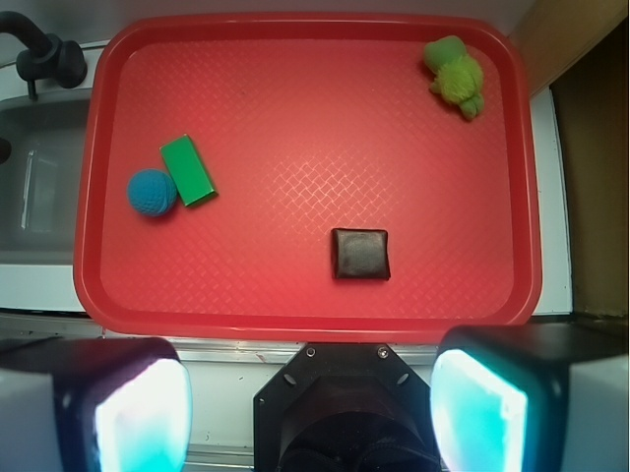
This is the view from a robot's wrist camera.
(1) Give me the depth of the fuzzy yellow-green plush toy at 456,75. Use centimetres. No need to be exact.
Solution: 29
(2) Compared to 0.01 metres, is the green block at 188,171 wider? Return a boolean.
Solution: True
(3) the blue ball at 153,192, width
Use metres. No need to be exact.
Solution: 0.04
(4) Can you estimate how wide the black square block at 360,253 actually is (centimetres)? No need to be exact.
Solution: 5
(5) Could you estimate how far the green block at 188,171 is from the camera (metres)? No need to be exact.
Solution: 0.30
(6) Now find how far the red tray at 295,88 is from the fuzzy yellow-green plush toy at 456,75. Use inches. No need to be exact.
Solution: 6
